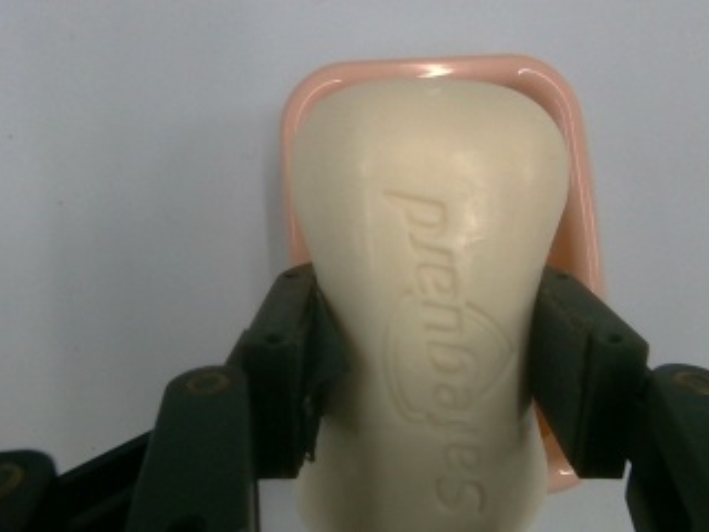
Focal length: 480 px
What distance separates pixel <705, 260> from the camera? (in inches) Depth: 6.6 in.
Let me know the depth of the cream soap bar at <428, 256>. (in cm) Maybe 7.2 cm.
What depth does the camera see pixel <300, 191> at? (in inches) The camera is 3.2 in from pixel <300, 191>.
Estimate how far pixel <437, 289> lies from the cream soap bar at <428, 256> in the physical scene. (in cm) 0.5 cm or so.
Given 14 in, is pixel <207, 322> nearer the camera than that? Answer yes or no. yes
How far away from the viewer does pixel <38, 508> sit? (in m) Maybe 0.053 m.
